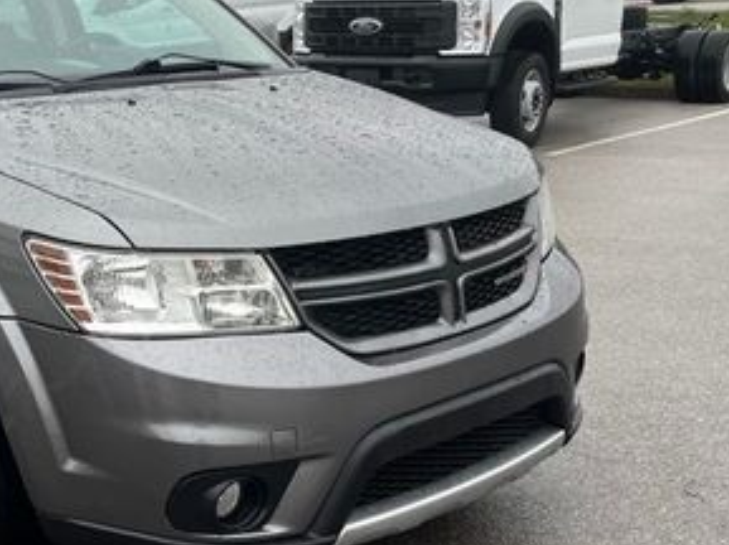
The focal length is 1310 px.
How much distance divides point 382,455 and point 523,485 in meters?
1.30

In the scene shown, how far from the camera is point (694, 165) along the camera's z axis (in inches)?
431

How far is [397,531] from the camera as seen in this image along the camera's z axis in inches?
121

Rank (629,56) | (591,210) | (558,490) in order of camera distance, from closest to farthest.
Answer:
(558,490), (591,210), (629,56)

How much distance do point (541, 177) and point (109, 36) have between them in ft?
4.72

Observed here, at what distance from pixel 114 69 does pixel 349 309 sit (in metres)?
1.39

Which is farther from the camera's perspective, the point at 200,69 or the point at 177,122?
the point at 200,69

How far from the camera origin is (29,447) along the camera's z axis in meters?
2.93

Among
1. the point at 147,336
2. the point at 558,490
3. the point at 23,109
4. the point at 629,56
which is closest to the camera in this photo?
the point at 147,336

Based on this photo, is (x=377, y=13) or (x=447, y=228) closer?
(x=447, y=228)

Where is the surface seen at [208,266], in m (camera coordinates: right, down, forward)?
(-0.34, -0.01, 2.84)

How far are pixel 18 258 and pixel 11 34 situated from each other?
127cm

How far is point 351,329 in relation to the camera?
117 inches

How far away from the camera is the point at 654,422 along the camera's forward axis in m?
4.75

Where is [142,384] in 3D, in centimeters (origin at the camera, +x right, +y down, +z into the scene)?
(-47, 24, 276)

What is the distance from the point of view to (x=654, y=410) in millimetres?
4878

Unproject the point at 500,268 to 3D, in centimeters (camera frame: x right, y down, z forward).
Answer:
(34, -1, 340)

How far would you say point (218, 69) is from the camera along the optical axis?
166 inches

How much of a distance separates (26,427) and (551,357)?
4.42ft

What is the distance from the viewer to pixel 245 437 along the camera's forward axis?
2782 mm

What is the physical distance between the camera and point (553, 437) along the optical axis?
350 cm

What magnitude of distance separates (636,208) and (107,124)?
6129 millimetres

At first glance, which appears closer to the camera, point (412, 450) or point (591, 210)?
point (412, 450)
